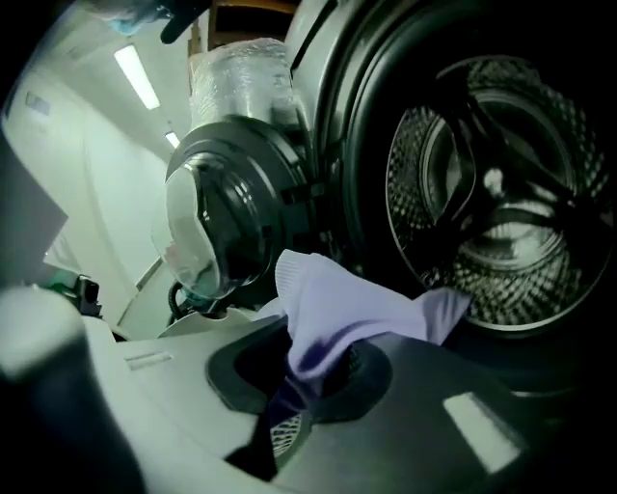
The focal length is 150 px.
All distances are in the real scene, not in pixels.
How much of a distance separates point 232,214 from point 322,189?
0.15 meters

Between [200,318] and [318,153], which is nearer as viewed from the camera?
[318,153]

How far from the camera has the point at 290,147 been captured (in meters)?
0.21

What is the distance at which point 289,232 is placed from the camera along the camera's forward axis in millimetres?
258

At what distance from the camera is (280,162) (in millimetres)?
208

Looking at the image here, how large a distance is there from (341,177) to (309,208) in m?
0.07

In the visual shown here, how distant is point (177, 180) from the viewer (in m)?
0.20

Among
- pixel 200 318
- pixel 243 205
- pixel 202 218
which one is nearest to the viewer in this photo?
pixel 202 218

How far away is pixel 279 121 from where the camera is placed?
0.33 metres

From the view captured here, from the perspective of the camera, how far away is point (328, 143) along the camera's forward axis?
195 millimetres

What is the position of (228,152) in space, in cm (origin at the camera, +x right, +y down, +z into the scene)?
(-13.7, -16.2, 21.3)

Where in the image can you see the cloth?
[336, 309]

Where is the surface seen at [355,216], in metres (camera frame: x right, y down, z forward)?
(0.074, -0.044, 0.215)

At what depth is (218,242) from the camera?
196 millimetres

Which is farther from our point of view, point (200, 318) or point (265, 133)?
point (200, 318)

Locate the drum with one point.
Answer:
(482, 222)

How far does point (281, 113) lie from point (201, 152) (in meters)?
0.26

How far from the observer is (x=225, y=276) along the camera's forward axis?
0.720 ft

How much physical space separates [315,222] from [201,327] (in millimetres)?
401
